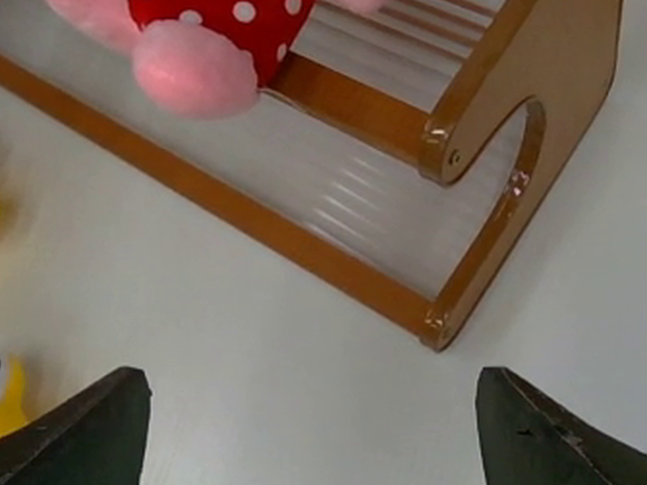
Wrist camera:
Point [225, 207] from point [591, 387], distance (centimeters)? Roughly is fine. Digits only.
24
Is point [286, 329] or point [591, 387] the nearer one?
point [591, 387]
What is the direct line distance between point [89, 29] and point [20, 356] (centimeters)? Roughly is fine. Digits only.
28
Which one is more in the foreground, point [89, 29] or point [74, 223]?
point [89, 29]
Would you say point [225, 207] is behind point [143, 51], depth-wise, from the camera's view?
Yes.
